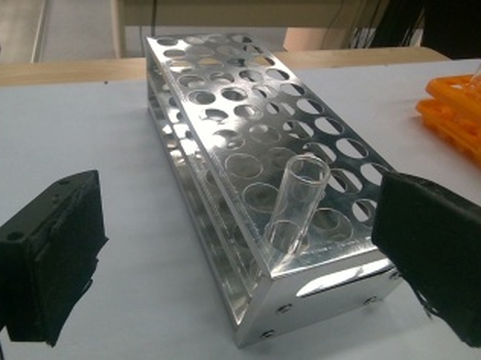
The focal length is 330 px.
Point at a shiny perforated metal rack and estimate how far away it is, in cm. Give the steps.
Position in the image: (241, 117)
Endpoints: (184, 198), (356, 134)
Apparent size = sqrt((356 - 184)^2 + (198 - 134)^2) = 184 px
Real size: about 12.0 cm
Distance = focal length * real size / apparent size = 330 * 12.0 / 184 = 21.5 cm
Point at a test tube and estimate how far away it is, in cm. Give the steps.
Position in the image: (285, 222)
Endpoints: (278, 199), (314, 211)
Apparent size = sqrt((314 - 278)^2 + (211 - 199)^2) = 38 px
Real size: about 1.4 cm
Distance = focal length * real size / apparent size = 330 * 1.4 / 38 = 12.2 cm
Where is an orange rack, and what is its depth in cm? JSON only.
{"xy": [474, 114], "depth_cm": 30.7}
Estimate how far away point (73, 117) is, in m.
0.316
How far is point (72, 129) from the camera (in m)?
0.301
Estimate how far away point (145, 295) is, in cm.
19.4
